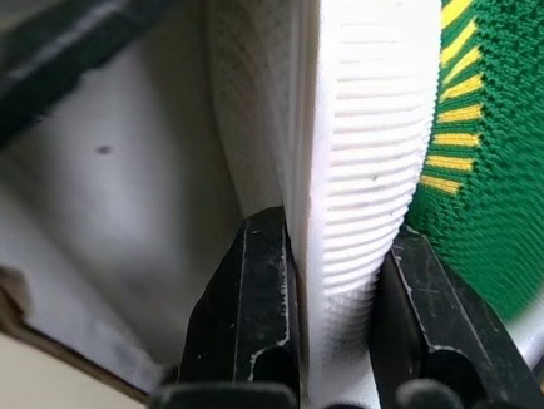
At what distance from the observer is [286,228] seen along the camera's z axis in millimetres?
78

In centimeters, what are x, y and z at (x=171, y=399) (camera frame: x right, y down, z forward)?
(-1.2, 2.3, 5.9)

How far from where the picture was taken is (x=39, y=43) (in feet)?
0.23

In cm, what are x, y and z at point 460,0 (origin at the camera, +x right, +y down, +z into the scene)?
(3.0, -3.2, 7.7)

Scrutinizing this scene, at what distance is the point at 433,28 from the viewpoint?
2.56 inches

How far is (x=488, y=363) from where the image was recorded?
61mm

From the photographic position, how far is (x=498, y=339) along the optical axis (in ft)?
0.21

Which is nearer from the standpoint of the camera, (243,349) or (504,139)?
(243,349)

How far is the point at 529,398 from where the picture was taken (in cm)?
6.1

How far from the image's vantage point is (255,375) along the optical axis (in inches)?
2.39

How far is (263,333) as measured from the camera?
0.204ft

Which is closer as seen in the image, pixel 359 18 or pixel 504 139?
pixel 359 18

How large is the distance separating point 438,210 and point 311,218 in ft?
0.12

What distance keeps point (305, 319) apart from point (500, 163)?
0.05 m

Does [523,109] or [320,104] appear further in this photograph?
[523,109]

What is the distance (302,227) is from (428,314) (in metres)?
0.02

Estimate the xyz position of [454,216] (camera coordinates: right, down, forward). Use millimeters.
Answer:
(35, 2, 93)

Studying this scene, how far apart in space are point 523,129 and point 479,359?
0.05 m

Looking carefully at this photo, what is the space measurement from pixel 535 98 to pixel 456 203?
0.075ft

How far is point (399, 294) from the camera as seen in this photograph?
0.07 meters

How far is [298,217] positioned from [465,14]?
0.04 metres
